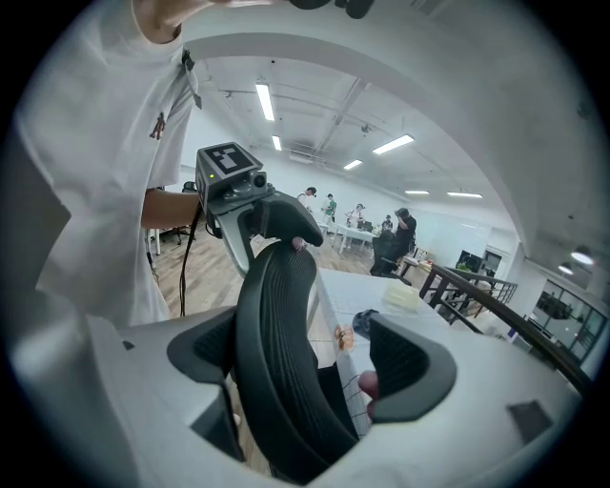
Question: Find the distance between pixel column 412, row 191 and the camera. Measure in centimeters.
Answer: 476.0 centimeters

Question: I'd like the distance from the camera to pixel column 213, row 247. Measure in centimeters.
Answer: 238.5 centimeters

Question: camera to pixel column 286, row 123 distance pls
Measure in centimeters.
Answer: 344.6 centimeters

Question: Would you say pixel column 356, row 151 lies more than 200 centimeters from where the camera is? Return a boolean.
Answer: true

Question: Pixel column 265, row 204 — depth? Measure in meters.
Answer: 0.206 meters

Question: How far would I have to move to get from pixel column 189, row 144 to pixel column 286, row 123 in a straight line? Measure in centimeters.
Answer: 263.1 centimeters

